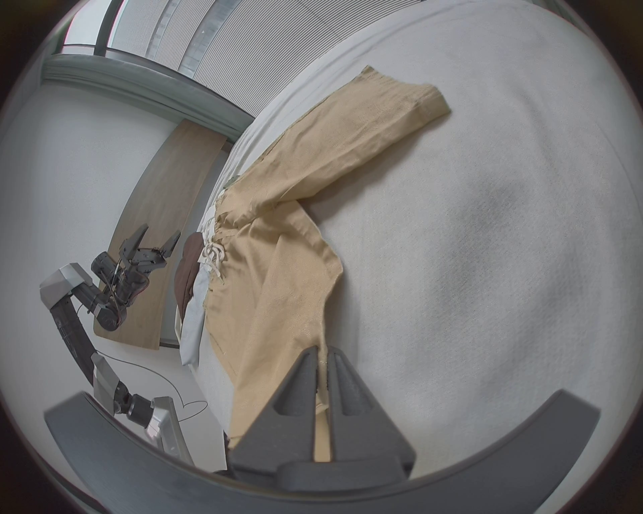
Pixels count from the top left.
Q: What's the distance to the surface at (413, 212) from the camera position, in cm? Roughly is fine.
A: 10 cm.
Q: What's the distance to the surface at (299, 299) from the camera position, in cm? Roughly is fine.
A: 14 cm.
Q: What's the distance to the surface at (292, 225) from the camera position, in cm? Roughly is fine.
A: 17 cm.
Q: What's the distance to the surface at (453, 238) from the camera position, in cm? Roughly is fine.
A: 8 cm.
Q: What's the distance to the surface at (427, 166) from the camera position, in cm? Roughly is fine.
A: 10 cm.
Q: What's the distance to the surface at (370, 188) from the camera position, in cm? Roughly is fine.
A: 13 cm.
